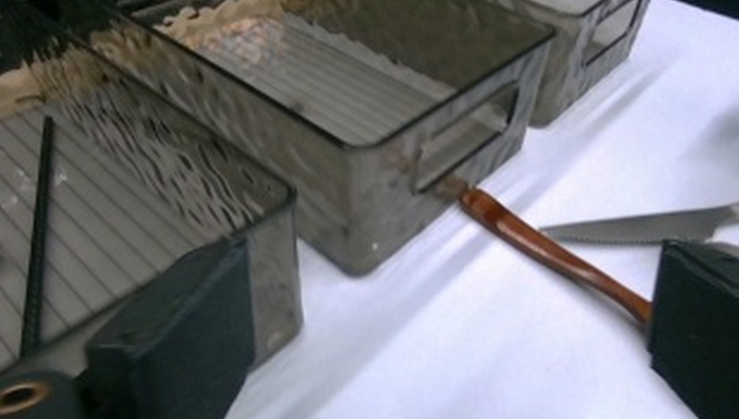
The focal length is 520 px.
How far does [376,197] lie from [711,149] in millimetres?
249

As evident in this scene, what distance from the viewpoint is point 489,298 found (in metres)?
0.241

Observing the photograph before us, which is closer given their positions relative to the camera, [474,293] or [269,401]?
[269,401]

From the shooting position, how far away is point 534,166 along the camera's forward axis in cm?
31.0

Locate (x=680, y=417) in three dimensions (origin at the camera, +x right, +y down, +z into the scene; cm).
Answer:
(12.7, 8.5, 19.8)

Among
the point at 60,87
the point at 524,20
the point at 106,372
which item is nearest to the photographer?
the point at 106,372

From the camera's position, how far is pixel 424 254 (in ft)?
0.852

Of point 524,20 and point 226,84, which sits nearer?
point 226,84

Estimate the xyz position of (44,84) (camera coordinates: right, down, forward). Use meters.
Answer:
(-0.193, -0.074, 0.326)

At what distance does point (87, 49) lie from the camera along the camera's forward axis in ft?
0.805

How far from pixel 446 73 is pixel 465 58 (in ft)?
0.071

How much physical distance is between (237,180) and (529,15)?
0.634 ft

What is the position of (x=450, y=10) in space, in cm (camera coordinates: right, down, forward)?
(5.0, -12.0, 31.6)

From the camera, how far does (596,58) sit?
1.128 feet

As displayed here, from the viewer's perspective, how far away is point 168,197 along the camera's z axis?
0.893 feet

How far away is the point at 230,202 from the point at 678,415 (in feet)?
0.667

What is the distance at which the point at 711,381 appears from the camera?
0.248 ft

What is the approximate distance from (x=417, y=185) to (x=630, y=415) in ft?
0.431

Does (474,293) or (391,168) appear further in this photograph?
(474,293)

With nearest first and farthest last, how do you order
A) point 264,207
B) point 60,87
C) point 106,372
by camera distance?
1. point 106,372
2. point 264,207
3. point 60,87

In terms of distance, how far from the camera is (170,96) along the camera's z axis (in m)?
0.284

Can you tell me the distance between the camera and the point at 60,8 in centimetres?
32.7
